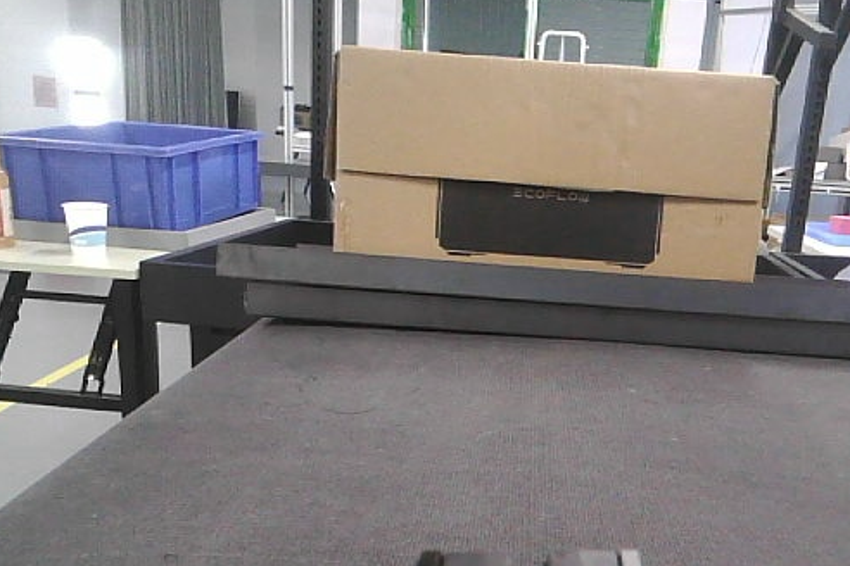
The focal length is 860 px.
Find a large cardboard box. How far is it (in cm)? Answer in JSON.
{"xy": [551, 163], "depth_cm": 88.5}
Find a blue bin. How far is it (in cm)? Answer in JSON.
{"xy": [128, 171], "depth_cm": 139.2}
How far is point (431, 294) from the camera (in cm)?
89.1
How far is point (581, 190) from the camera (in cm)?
89.4
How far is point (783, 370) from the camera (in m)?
0.856
